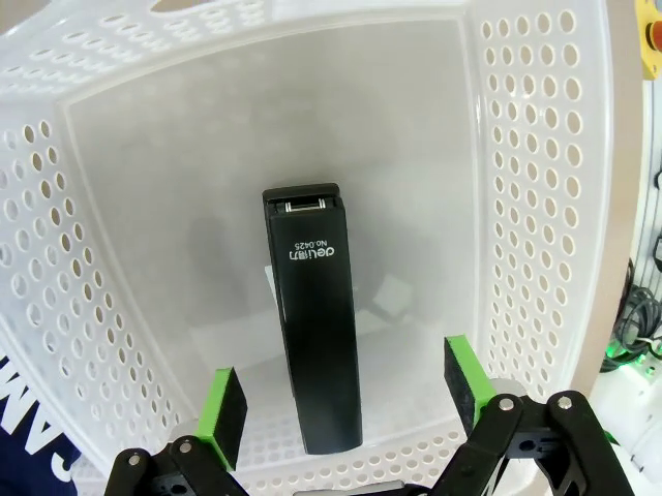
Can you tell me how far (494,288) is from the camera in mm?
193

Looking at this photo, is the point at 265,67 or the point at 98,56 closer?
the point at 98,56

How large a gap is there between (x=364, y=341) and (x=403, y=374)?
0.041 m

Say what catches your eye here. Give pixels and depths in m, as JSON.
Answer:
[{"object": "stapler", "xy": [313, 309], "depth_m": 0.136}]

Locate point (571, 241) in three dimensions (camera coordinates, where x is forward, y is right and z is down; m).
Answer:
(0.127, 0.094, -0.005)

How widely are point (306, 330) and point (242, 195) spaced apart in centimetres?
6.4

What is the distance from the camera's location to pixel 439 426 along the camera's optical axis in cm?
24.8

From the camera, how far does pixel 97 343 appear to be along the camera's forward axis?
138 millimetres

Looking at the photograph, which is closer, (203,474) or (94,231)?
(203,474)

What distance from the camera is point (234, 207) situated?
15.9cm

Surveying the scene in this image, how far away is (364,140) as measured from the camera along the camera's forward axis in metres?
0.157

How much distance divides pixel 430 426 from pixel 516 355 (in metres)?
0.099

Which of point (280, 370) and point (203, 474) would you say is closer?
point (203, 474)

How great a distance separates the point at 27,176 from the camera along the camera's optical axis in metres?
0.106

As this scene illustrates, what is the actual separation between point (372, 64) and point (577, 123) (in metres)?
0.085

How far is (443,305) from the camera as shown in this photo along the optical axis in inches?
7.98

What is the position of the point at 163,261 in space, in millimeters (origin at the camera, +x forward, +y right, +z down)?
(164, -79, 4)

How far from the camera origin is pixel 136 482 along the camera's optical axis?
0.253ft
